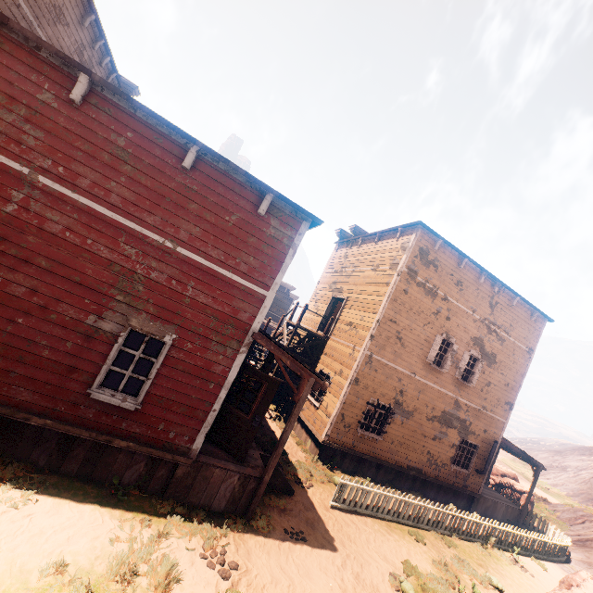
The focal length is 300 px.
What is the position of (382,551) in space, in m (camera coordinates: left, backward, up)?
(-2.42, -8.37, -7.20)

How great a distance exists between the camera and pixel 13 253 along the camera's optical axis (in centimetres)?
532

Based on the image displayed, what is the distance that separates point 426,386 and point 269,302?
10.5 meters

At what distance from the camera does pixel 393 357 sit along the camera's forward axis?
43.0 feet

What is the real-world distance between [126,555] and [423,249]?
1357 cm

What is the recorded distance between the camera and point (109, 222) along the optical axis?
228 inches

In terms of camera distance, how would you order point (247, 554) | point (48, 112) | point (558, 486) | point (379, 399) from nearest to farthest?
1. point (48, 112)
2. point (247, 554)
3. point (379, 399)
4. point (558, 486)

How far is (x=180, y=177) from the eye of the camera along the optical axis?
6168mm

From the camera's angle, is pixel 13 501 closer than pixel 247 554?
Yes

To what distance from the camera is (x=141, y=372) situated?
398 inches

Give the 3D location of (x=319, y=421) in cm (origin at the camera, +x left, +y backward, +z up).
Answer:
(-99, -1299, -546)

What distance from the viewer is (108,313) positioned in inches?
232

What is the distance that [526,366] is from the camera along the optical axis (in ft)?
52.9

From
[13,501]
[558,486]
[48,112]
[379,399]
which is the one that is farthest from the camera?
[558,486]

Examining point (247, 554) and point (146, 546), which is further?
point (247, 554)

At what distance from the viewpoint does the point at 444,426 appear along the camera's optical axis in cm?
1436

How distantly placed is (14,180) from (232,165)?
3855 mm

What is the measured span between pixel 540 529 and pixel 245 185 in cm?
2393

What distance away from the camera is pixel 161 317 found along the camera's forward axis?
6.20 m

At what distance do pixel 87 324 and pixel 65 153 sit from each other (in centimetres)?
322

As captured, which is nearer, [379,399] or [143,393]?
[143,393]

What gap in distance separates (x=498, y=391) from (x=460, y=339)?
3.99m

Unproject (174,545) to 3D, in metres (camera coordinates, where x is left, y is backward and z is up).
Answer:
(2.25, -5.46, -4.59)
